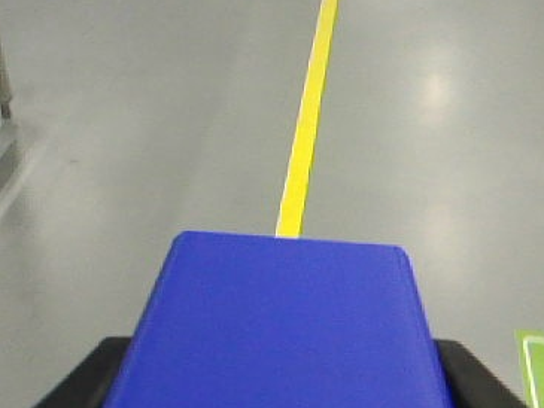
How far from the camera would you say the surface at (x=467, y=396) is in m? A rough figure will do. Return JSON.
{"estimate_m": 0.1}
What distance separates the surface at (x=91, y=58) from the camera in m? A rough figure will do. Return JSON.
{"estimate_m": 2.3}
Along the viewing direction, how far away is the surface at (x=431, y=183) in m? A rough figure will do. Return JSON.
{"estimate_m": 1.8}
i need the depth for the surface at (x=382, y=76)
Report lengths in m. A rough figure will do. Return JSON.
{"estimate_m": 2.3}
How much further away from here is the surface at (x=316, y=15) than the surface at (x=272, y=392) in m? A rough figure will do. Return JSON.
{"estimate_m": 2.5}
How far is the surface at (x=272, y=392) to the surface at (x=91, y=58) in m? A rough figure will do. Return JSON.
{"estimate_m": 2.3}
